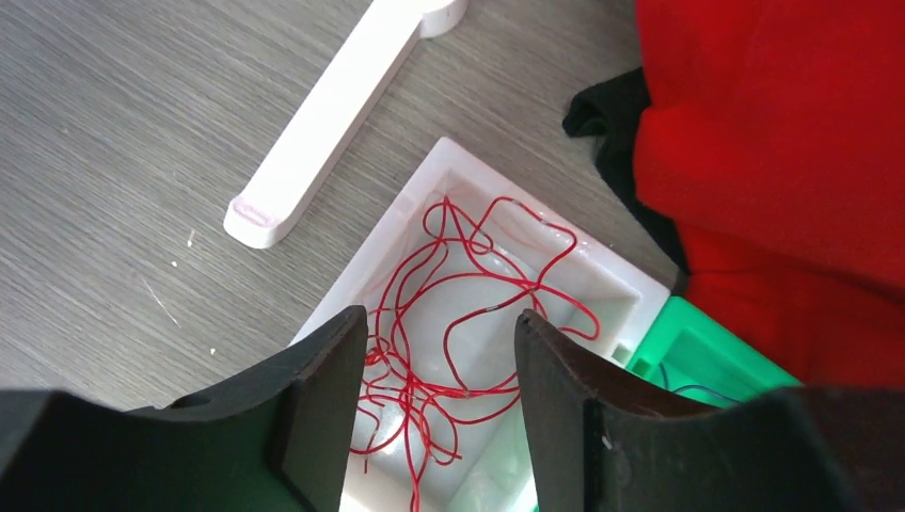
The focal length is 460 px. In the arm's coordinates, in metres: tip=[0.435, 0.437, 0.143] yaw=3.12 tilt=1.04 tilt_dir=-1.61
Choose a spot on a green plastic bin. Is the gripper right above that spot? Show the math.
Green plastic bin: at (689, 349)
Spot straight below the gripper: (432, 326)
Gap right in the picture ≈ 0.120 m
Gap up in the picture ≈ -0.011 m
Picture right, in the arm's axes = (cos(yaw), sin(yaw)) = (cos(3.12), sin(3.12)) = (-1.000, 0.022)
Picture up, in the arm's axes = (-sin(yaw), cos(yaw)) = (-0.022, -1.000)
Move = gap right × picture right + gap up × picture up = 0.120 × (-1.000, 0.022) + (-0.011) × (-0.022, -1.000) = (-0.120, 0.014) m
New position = tip + move = (0.435, 0.437) + (-0.120, 0.014) = (0.315, 0.451) m
Distance to move = √((-0.120)² + 0.014²) = 0.121 m
Lined up (within 0.02 m)? 0.121 ≥ 0.02, so no
